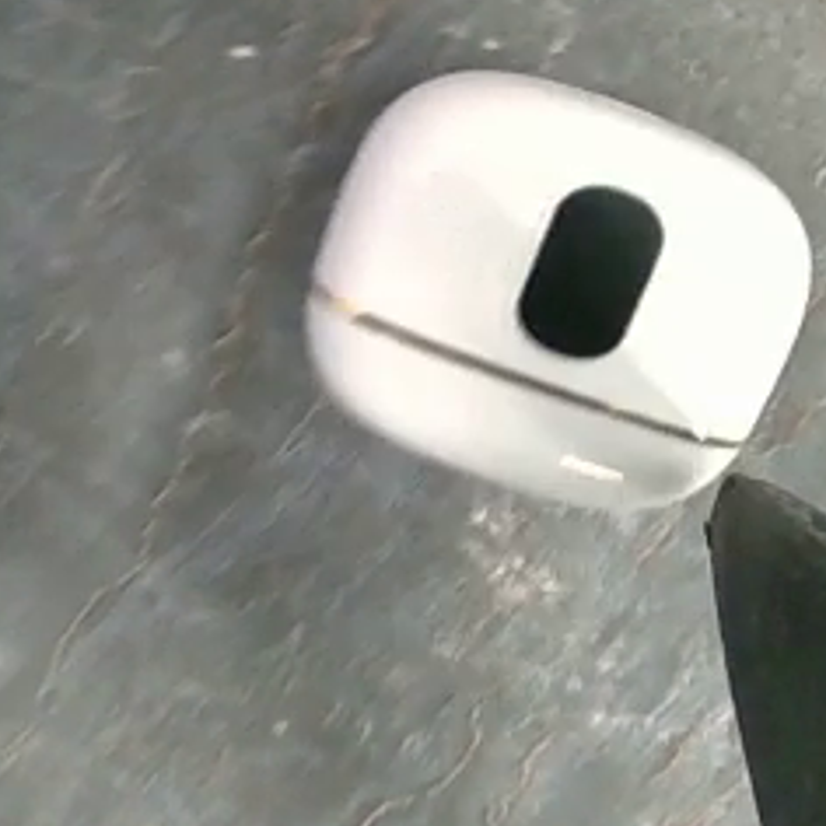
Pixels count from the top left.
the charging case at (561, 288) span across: 5.2 centimetres.
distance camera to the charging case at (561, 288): 14.6 centimetres.
